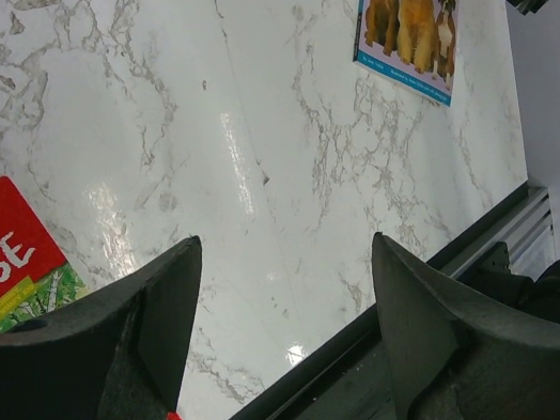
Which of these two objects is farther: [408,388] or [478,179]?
[478,179]

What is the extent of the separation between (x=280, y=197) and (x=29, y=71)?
0.621 ft

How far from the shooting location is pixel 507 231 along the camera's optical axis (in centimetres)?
61.3

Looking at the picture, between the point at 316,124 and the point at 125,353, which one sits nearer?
the point at 125,353

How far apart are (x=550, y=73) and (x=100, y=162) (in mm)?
690

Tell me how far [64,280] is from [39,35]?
134 millimetres

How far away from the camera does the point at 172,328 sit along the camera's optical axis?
0.371 feet

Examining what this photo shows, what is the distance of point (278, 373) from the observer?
344 millimetres

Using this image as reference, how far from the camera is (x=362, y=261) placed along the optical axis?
407mm

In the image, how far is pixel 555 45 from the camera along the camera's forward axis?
0.621 m

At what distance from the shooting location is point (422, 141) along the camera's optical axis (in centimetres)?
46.7

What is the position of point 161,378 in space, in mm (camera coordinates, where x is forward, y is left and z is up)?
(104, 29, -41)

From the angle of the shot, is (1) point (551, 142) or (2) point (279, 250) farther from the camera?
(1) point (551, 142)

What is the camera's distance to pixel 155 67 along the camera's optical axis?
27.0 cm

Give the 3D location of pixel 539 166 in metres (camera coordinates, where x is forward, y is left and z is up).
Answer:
(0.713, -0.453, 0.076)

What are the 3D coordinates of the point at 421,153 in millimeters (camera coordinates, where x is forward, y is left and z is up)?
(466, -160, 64)

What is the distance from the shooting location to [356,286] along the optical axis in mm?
402

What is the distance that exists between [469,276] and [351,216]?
23.5 cm

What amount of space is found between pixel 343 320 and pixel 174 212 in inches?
7.80

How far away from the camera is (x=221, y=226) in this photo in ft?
1.003

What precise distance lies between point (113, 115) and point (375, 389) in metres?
0.349

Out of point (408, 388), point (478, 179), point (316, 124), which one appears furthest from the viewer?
point (478, 179)

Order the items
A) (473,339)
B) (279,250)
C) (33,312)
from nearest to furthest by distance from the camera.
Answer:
(473,339)
(33,312)
(279,250)
